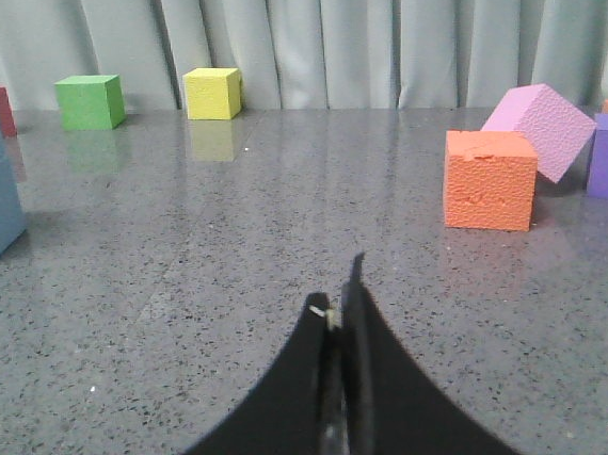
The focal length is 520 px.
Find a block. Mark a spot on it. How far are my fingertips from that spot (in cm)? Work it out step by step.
Where the fingertips would meet: pixel (342, 331), depth ≈ 11.7 cm
Block: pixel (536, 111), depth ≈ 42.3 cm
Ahead = object depth - fingertip depth = 42.3 - 11.7 = 30.6 cm
Right of the fingertips ≈ 16.3 cm
Down from the fingertips ≈ -9.3 cm
Total distance = √(ahead² + right² + down²) = √(30.6² + 16.3² + (-9.3)²) = 35.9 cm
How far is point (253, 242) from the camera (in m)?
0.379
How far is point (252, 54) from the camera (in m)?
0.742
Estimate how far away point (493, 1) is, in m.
0.707
